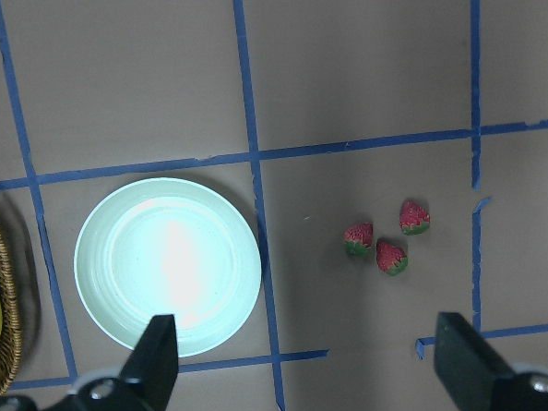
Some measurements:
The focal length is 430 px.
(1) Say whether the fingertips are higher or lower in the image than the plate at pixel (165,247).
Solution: Lower.
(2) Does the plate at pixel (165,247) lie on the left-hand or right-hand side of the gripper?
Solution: Left.
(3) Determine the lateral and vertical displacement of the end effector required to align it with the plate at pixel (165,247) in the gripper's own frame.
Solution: Left: 5.4 inches, then down: 2.1 inches.
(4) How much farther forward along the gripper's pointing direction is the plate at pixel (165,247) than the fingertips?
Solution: About 11.9 inches.
